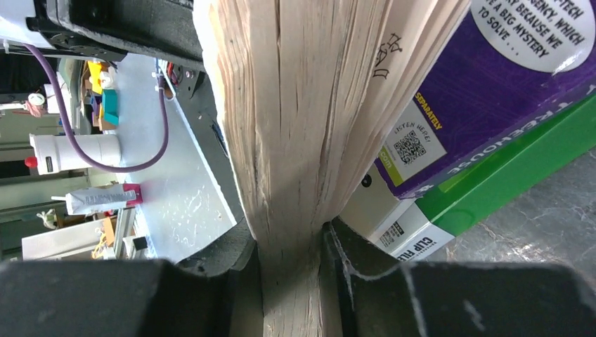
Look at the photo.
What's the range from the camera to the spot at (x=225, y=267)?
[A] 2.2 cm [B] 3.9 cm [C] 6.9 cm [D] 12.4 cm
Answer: C
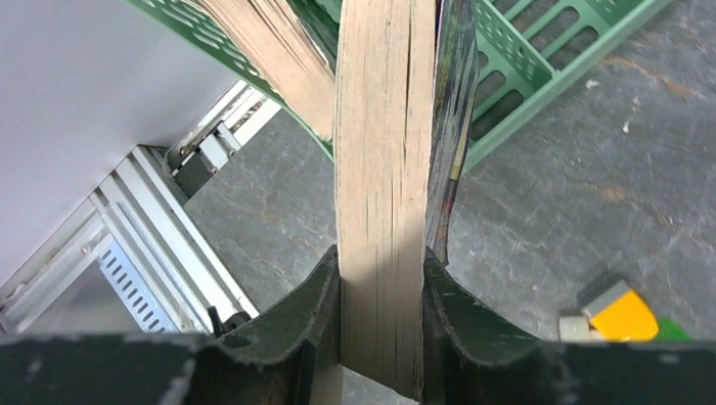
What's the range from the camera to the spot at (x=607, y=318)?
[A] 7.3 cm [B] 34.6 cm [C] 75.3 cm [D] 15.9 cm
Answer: B
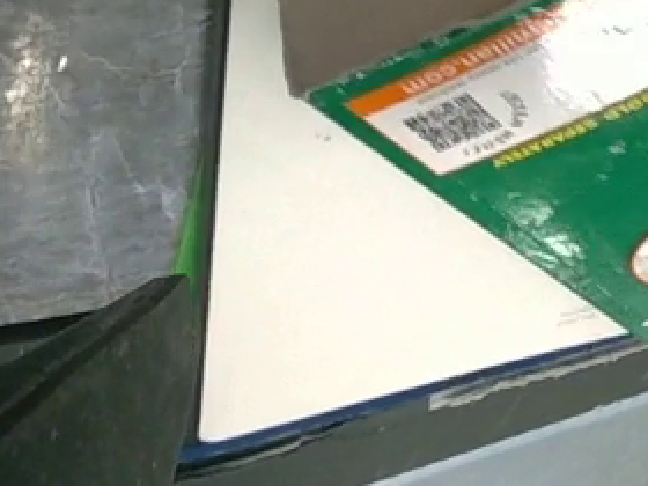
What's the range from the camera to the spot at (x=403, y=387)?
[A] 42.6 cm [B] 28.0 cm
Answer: B
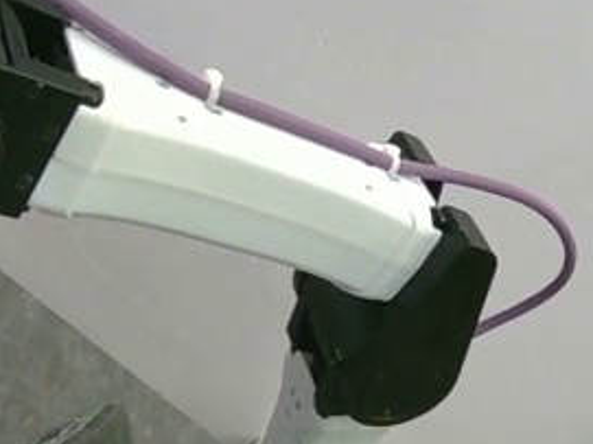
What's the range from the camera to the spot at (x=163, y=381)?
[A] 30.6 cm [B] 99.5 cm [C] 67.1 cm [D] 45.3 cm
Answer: B
